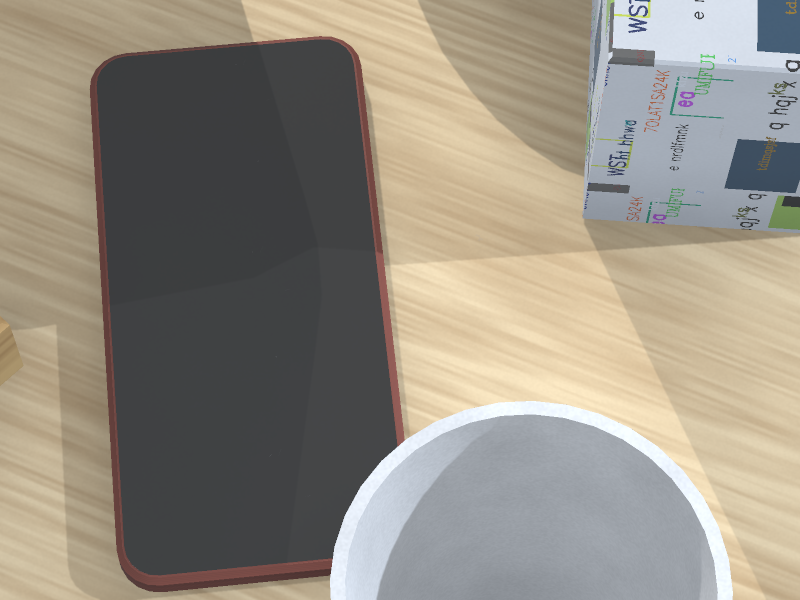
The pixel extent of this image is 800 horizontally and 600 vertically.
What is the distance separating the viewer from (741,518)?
572 mm

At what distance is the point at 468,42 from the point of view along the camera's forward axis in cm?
63.0

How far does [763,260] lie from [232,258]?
0.444 feet

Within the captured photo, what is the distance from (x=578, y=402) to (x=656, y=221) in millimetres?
54

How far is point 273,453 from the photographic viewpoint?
570 millimetres

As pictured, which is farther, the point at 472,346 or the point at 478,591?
the point at 472,346

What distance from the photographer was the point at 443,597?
21.40 inches

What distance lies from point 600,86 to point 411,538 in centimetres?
12.4

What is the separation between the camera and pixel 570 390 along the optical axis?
58.6cm

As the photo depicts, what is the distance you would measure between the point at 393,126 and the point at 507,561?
0.134 metres

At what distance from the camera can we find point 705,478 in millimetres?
576

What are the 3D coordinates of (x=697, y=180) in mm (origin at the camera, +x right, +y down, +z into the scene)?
(74, -30, 583)

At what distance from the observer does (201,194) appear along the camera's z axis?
0.600 meters

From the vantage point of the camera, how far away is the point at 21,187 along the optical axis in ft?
2.001

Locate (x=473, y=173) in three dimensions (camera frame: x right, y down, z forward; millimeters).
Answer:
(19, -33, 612)

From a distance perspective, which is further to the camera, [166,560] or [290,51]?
[290,51]
